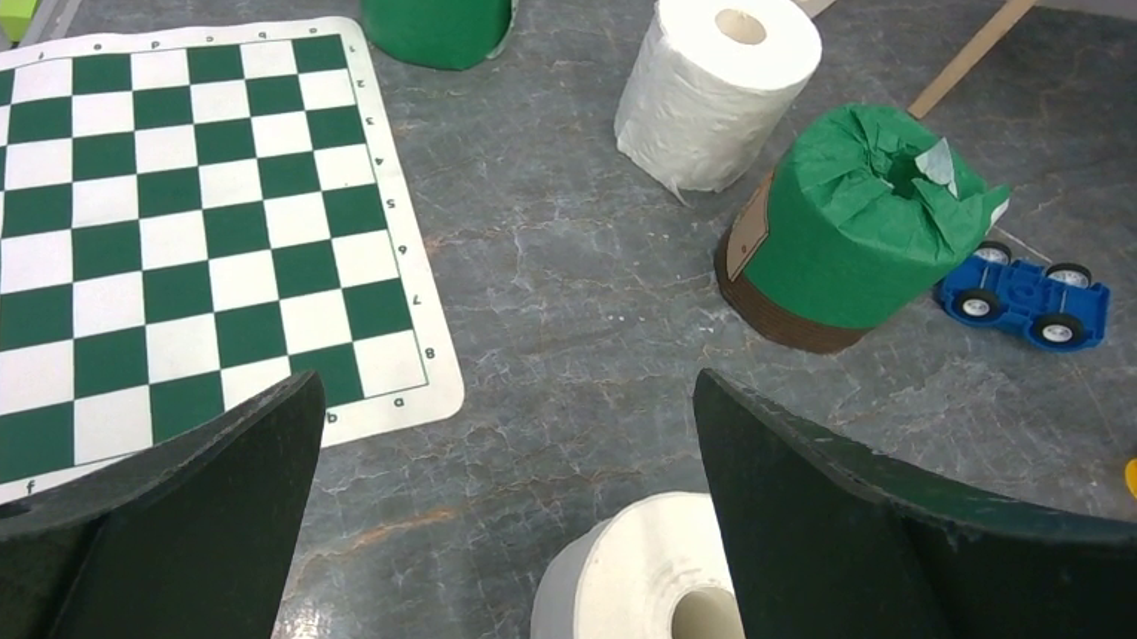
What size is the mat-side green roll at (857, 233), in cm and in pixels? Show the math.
Physical size: about 12.7 cm
Opposite edges: (796, 315), (931, 134)
Size in the image = sqrt((931 - 796)^2 + (315 - 134)^2) = 226 px
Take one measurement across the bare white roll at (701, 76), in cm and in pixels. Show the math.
Physical size: about 10.3 cm
Opposite edges: (646, 38), (774, 126)
Size in the image = sqrt((774 - 646)^2 + (126 - 38)^2) = 155 px
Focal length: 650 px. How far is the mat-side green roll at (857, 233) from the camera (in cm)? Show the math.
Depth = focal length * physical size / size in the image = 650 * 12.7 / 226 = 36.5 cm
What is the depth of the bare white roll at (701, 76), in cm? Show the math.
Depth = focal length * physical size / size in the image = 650 * 10.3 / 155 = 43.2 cm
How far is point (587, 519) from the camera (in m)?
0.354
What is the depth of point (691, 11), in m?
0.415
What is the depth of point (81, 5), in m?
0.471
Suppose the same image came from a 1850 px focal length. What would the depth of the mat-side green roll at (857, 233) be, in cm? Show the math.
Depth = focal length * physical size / size in the image = 1850 * 12.7 / 226 = 104.0 cm
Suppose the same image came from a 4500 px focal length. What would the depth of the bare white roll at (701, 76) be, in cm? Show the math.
Depth = focal length * physical size / size in the image = 4500 * 10.3 / 155 = 299.0 cm
